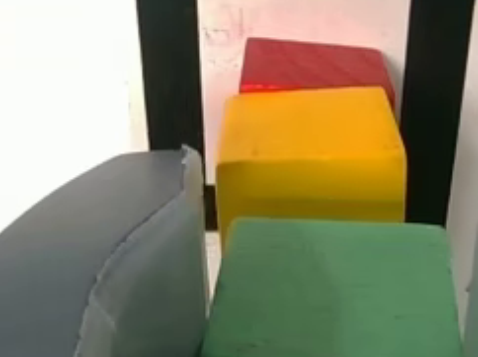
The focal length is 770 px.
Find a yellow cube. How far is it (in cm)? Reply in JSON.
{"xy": [313, 152], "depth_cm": 16.6}
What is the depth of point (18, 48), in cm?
23.7
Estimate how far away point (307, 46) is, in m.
0.23
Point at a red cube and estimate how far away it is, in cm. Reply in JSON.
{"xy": [277, 64], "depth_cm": 21.2}
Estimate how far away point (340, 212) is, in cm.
16.8
